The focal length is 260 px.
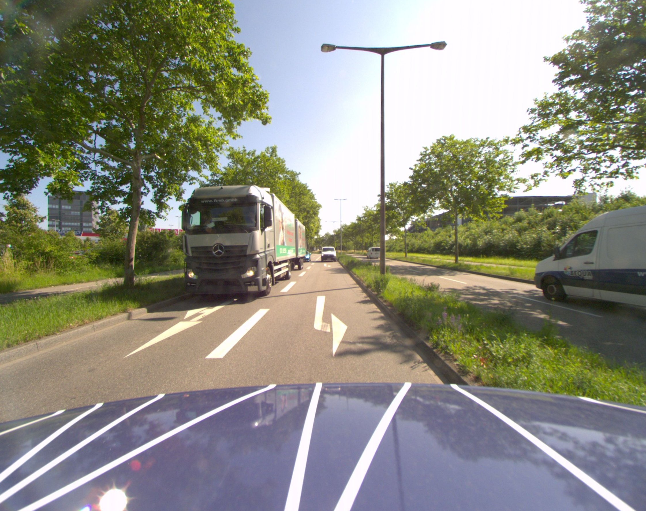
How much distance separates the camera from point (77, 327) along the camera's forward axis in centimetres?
520

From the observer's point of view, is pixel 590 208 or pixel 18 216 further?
pixel 590 208

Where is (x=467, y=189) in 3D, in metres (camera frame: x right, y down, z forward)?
(11.82, -5.45, 21.65)

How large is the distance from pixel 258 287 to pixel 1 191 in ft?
28.9

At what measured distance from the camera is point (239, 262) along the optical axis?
25.6ft

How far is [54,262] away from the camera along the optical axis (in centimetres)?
1353

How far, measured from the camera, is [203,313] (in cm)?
718

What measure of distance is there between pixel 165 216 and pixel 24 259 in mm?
7886

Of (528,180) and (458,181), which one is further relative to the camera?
(458,181)

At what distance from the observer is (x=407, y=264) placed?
27.0 meters

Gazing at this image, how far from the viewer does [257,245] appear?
7.89m

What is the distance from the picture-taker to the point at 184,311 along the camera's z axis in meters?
7.53

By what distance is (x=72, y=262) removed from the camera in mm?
13720

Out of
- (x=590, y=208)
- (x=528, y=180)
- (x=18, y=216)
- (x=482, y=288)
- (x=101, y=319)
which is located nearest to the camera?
(x=101, y=319)

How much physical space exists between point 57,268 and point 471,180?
1078 inches

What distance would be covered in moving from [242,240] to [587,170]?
636 inches

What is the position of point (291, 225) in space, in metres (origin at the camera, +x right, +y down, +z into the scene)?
(-1.76, -1.71, 14.75)

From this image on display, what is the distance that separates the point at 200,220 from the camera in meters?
9.20

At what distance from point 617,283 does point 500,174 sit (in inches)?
694

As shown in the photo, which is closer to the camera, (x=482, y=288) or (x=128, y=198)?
(x=128, y=198)

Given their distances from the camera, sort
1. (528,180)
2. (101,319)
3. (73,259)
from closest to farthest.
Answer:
(101,319) < (528,180) < (73,259)

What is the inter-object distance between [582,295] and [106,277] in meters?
21.2

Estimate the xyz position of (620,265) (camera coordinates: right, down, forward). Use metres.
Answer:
(7.00, 0.23, 6.27)
